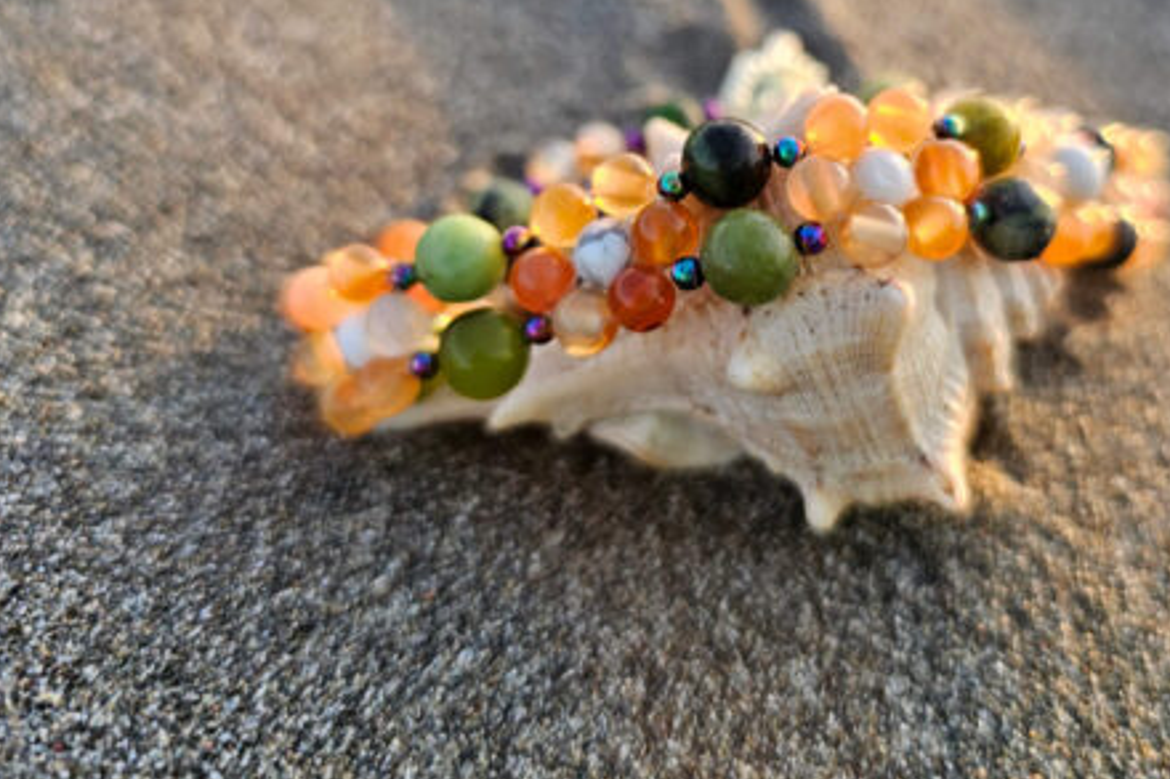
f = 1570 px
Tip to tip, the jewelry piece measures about 3.0in.
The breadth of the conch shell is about 1.7in.
